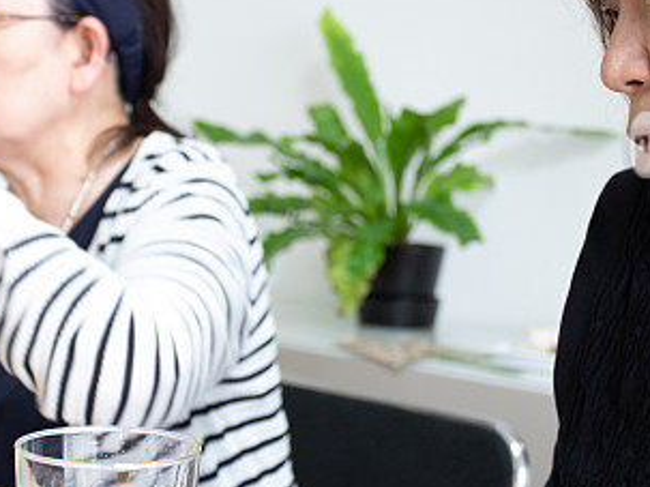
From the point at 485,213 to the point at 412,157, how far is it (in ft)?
0.75

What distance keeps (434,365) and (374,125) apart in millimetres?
698

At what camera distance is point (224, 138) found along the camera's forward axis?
388cm

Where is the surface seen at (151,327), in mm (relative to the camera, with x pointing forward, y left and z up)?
(1469, 167, -80)

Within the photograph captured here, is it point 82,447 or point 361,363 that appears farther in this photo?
point 361,363

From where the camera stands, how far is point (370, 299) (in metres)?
3.74

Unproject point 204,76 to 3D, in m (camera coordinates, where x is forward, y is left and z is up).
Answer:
(4.55, 0.36, 0.50)

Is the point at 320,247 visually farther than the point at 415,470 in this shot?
Yes

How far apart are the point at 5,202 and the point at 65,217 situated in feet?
1.40

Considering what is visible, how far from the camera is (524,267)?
12.4 ft

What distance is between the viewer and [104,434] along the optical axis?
38.2 inches

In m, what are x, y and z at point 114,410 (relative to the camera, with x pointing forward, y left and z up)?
(1.47, 0.20, -0.16)

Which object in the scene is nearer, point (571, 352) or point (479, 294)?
point (571, 352)

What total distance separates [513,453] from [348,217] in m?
2.05

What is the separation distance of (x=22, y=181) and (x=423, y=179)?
187cm

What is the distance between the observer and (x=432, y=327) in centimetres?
376

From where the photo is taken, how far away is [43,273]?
1453 mm

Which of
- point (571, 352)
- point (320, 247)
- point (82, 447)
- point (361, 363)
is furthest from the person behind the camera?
point (320, 247)

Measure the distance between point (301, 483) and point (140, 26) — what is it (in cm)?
63

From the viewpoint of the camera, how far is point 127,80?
200cm

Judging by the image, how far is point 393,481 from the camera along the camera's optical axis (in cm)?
180

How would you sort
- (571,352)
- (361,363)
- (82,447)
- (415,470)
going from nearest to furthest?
(82,447)
(571,352)
(415,470)
(361,363)

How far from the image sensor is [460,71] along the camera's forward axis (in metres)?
3.88
